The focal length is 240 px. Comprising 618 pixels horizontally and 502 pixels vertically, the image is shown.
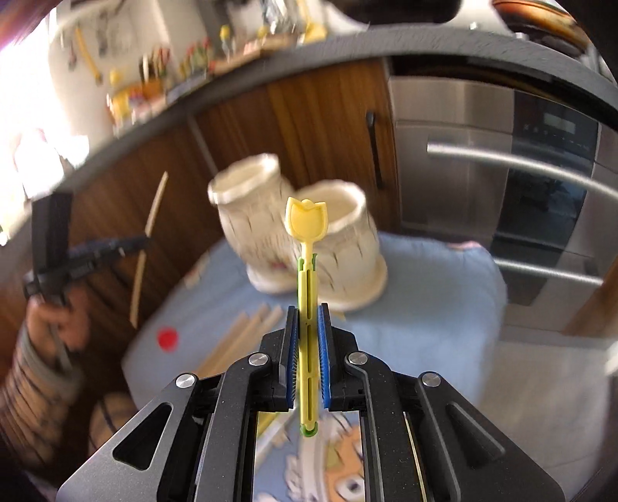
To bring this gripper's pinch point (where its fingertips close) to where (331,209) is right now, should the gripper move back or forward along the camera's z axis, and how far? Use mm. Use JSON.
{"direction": "forward", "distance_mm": 103}

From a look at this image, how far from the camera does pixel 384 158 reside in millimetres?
377

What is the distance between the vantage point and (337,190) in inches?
9.06

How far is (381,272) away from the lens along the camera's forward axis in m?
0.260

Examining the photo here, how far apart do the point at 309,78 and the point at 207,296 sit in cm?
39.1

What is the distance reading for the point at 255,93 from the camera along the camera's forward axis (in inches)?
14.80

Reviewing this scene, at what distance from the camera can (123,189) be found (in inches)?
14.87

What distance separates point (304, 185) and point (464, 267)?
0.366 meters

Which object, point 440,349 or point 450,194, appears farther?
point 450,194

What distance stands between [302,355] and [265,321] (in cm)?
18.2

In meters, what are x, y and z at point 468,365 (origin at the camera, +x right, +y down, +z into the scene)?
(0.154, 0.107, 0.174)

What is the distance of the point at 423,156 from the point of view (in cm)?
34.0

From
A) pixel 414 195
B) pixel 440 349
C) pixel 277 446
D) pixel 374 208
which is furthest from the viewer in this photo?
pixel 374 208

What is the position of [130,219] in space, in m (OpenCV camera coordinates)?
(-0.390, -0.077, 0.408)

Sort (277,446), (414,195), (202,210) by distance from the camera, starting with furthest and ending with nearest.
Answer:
(202,210), (414,195), (277,446)

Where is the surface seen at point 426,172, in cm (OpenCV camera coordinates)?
(20.2, -14.2, 35.7)

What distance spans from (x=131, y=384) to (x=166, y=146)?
499mm

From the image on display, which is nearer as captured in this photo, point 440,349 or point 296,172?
point 440,349

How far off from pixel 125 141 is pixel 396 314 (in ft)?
1.847

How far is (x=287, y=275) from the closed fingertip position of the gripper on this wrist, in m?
0.148

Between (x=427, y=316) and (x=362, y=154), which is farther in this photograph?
(x=362, y=154)

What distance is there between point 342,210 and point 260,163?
0.107 metres

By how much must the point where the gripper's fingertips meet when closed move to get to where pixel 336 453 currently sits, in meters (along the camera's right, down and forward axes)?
(0.023, 0.138, 0.025)

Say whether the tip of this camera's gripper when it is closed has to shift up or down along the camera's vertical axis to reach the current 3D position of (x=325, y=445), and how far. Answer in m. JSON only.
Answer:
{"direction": "down", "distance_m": 0.133}

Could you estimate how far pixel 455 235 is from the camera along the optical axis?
41.4 centimetres

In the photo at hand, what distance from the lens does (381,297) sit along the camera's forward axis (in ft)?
0.858

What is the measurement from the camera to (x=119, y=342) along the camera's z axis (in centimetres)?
38.7
